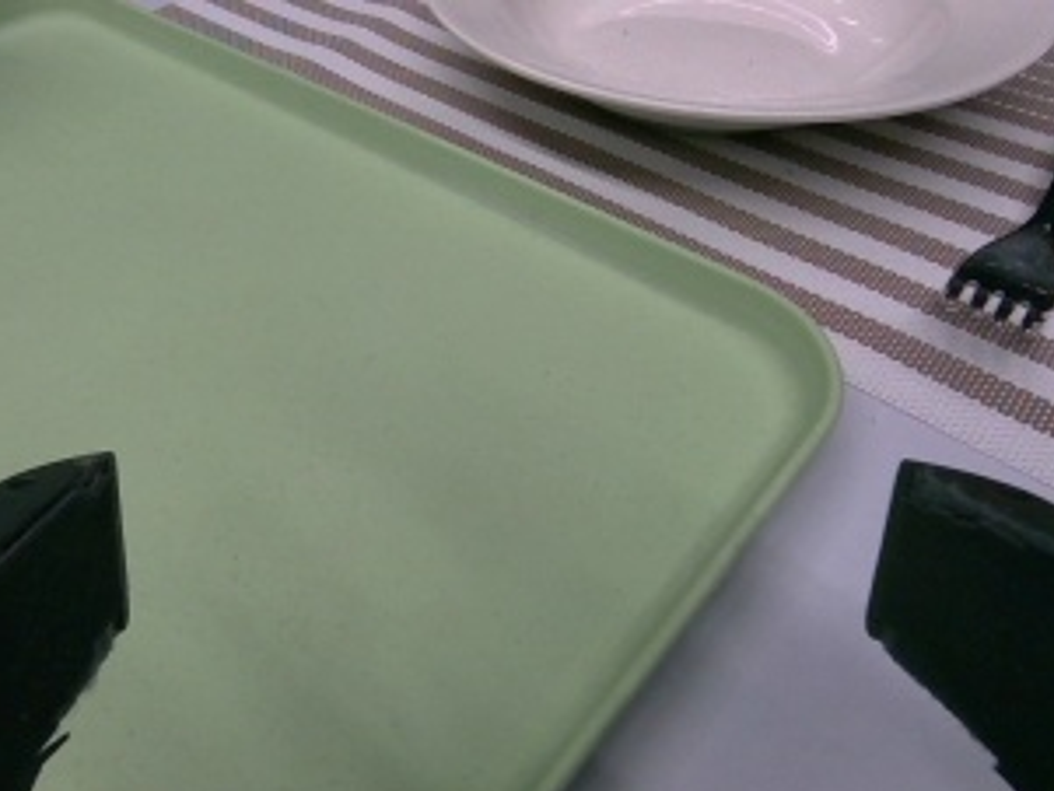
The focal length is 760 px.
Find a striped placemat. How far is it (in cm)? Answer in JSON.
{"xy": [845, 211], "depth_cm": 23.0}
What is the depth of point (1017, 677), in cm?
7.0
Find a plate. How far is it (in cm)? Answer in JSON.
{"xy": [723, 64], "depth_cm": 27.7}
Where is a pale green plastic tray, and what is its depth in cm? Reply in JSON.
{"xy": [61, 239], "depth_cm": 23.7}
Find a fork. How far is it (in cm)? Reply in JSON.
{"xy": [1010, 271], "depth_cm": 20.1}
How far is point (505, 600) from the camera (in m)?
0.152
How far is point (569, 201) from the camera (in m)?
0.218
